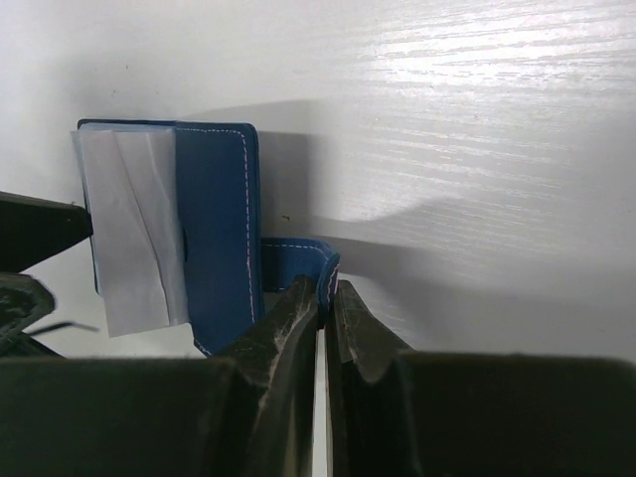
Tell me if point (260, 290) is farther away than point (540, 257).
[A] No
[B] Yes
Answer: [B] Yes
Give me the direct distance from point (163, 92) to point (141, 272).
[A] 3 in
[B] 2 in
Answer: [A] 3 in
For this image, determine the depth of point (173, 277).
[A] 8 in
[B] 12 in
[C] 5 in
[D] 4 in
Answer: [A] 8 in
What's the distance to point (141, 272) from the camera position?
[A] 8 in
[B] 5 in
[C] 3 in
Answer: [A] 8 in
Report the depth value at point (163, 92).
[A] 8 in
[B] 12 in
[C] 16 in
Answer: [A] 8 in
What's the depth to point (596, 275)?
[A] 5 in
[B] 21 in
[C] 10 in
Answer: [A] 5 in
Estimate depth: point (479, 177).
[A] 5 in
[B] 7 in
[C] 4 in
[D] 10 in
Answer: [A] 5 in
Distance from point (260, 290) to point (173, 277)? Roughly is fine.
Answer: 2 in
